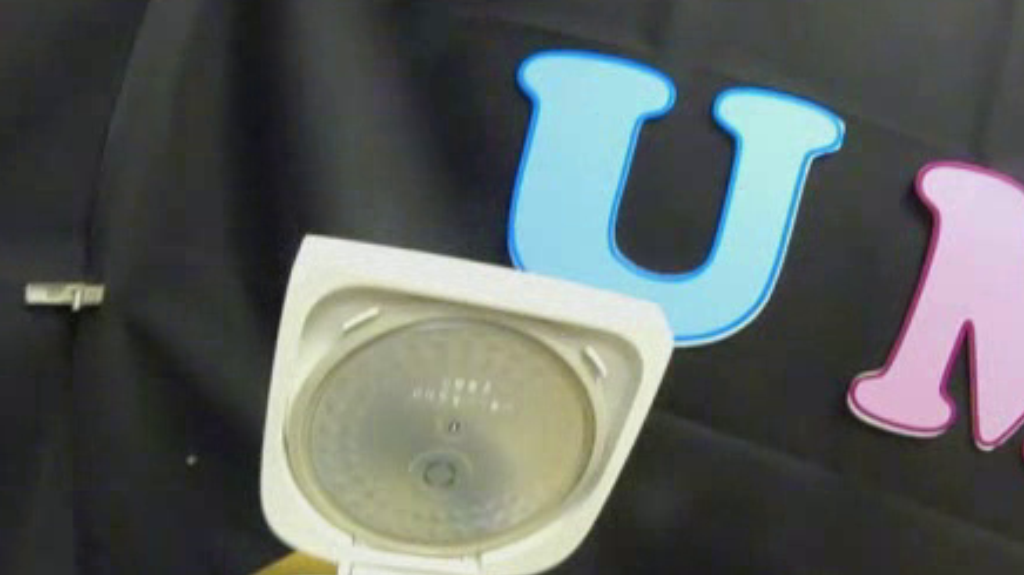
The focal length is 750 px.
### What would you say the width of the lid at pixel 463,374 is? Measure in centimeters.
24.0

